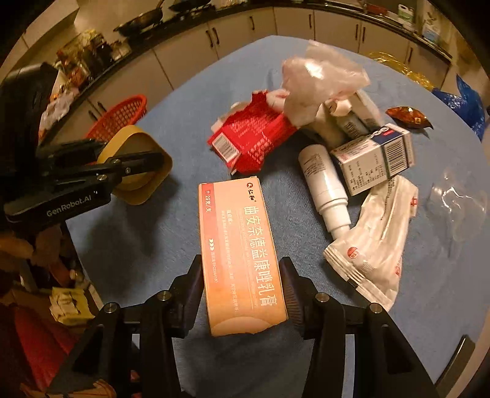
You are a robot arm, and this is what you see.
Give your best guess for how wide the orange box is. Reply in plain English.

The orange box has a width of 0.038 metres.

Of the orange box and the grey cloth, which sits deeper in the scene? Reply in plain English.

Of the orange box and the grey cloth, the more remote from the camera is the grey cloth.

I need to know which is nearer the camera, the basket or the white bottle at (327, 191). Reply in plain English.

Checking the basket against the white bottle at (327, 191), the one with less depth is the white bottle.

